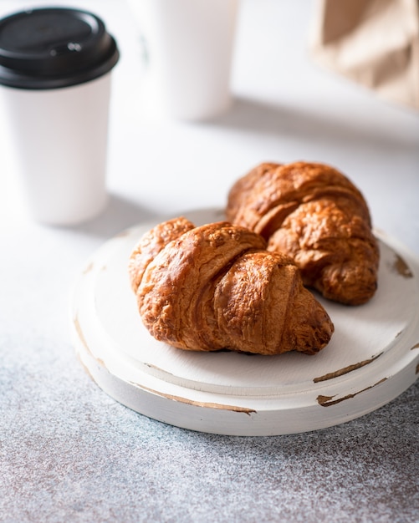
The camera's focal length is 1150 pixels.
Query: Tell me how far into the scene the baked croissant at column 222, row 291 sits, measured from the camera. Measure in mm.
Result: approx. 687 mm
Query: How far from the point at column 344, row 366 is the baked croissant at column 222, row 291, in mm?
Result: approx. 87 mm
Query: Given 2000 mm, is the point at column 52, row 97 nearer the camera than that?
Result: yes
Query: depth of the point at column 104, row 335
Measure in mm.
Result: approx. 726 mm
Query: Give me the depth of the point at column 344, row 366. Measure in mm.
Result: approx. 694 mm
Query: Give me the range from the camera to the point at column 50, row 175. Measure in mm.
Result: approx. 884 mm
Query: Distance between the point at column 52, row 97 and the point at column 50, row 175 please
Measure in mm.
Result: approx. 70 mm
